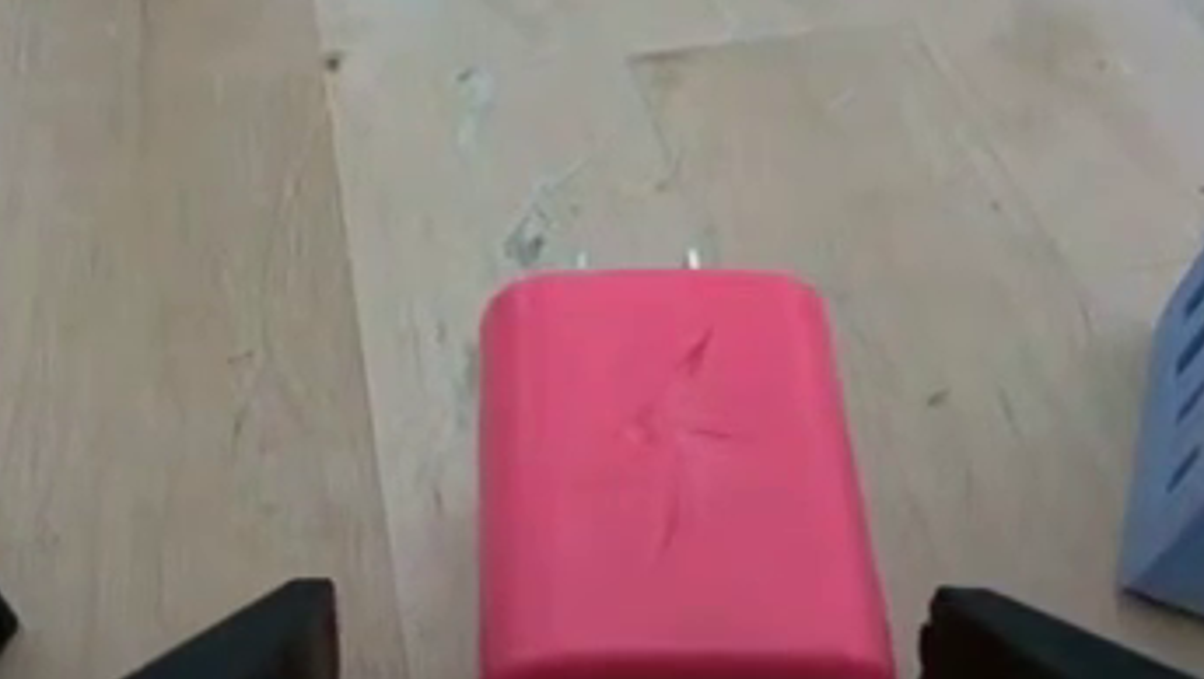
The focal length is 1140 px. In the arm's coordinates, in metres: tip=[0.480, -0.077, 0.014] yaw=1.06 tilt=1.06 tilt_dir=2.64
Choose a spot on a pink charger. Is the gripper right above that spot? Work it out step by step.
Pink charger: at (673, 533)
Going straight down, the gripper lands at: (622, 622)
Gap right in the image ≈ 0.003 m
Gap up in the image ≈ -0.007 m, ignoring height (the point only appears above the landing spot because of the viewpoint)
Image right, in the arm's axes = (cos(yaw), sin(yaw)) = (cos(1.06), sin(1.06)) = (0.489, 0.872)
Image up, in the arm's axes = (-sin(yaw), cos(yaw)) = (-0.872, 0.489)
Move = gap right * image right + gap up * image up = 0.003 * (0.489, 0.872) + (-0.007) * (-0.872, 0.489) = (0.008, -0.001) m
Target = tip + move = (0.480, -0.077) + (0.008, -0.001) = (0.488, -0.078) m
Distance to move = sqrt(0.008^2 + (-0.001)^2) = 0.008 m
Lined up (within 0.02 m)? 0.008 < 0.02, so yes
